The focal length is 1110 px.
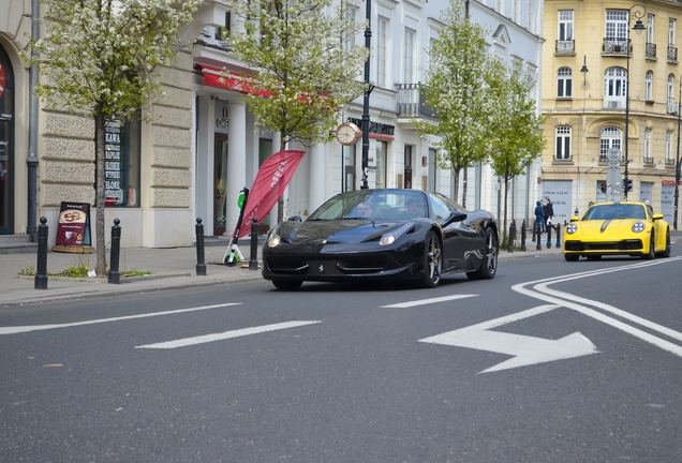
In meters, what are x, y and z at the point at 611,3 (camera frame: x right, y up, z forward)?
(17.72, 14.91, 72.69)

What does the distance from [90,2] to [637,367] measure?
35.4 ft

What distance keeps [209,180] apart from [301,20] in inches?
327

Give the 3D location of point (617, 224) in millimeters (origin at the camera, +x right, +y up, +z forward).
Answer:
(5948, 150, 23922)

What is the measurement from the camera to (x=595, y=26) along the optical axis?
72.9 meters

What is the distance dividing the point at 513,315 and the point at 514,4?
143ft

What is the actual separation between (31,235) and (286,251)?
9.17m

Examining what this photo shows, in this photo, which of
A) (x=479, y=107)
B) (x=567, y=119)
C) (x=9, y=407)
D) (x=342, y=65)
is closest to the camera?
(x=9, y=407)

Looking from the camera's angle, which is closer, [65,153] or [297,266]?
[297,266]

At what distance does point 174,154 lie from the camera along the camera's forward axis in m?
25.0

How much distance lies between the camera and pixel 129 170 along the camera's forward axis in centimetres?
2414

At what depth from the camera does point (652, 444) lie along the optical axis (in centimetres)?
462

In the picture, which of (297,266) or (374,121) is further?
(374,121)

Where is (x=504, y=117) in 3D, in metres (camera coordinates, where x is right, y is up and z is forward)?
(4.73, 3.30, 32.12)

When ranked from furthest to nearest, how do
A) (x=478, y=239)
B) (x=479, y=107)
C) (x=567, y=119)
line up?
(x=567, y=119) → (x=479, y=107) → (x=478, y=239)

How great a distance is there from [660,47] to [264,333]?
71.2 meters

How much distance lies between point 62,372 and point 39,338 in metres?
1.78

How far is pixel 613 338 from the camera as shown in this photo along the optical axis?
8062mm

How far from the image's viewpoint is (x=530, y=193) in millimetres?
55406

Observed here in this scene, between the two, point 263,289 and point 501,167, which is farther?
point 501,167

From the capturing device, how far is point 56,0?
15859mm

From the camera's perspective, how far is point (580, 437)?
15.5 feet

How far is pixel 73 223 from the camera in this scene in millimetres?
20906
